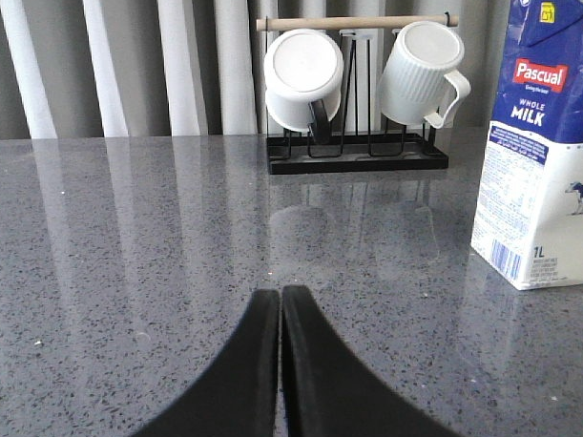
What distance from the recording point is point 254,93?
72.2cm

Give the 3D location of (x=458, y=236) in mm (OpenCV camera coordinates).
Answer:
(146, 15, 413)

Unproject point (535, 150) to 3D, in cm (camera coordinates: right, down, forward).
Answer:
(15.9, -4.5, 30.5)

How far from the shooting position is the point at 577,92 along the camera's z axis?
0.270 meters

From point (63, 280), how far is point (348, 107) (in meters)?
0.447

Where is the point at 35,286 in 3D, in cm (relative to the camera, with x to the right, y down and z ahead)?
(-18.9, 5.0, 35.1)

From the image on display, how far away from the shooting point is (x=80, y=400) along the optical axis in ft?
0.827

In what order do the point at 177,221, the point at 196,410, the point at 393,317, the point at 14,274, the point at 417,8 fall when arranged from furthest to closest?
1. the point at 417,8
2. the point at 177,221
3. the point at 14,274
4. the point at 393,317
5. the point at 196,410

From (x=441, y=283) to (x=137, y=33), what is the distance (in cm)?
58.1

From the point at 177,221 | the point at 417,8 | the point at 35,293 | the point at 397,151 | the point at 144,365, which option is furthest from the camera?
the point at 417,8

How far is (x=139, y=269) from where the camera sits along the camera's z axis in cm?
37.0

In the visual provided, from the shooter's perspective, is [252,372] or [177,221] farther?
[177,221]

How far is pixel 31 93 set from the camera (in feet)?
2.311

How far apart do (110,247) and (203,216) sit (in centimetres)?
9.3

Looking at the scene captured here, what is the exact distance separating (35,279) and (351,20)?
0.429 metres

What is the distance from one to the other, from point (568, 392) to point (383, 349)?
0.096 meters

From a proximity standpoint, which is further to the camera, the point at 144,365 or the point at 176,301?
the point at 176,301

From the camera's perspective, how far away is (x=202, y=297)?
0.334m

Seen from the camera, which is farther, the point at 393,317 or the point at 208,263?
the point at 208,263

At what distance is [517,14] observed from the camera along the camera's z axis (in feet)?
1.017

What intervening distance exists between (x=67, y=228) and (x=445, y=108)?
469mm

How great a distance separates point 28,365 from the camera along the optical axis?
276 mm

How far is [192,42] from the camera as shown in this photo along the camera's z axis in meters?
0.679
